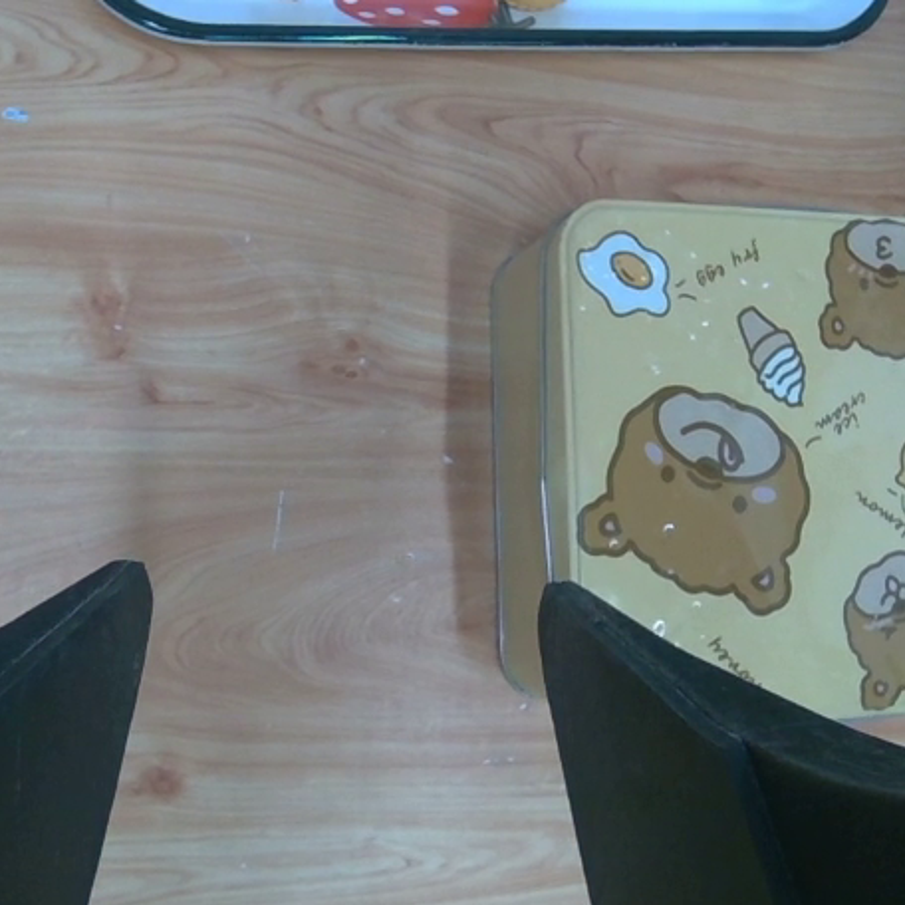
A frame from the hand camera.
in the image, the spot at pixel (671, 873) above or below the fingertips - below
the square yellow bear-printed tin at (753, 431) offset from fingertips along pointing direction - 127 mm
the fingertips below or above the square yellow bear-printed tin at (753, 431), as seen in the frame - below
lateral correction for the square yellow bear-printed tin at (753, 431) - right
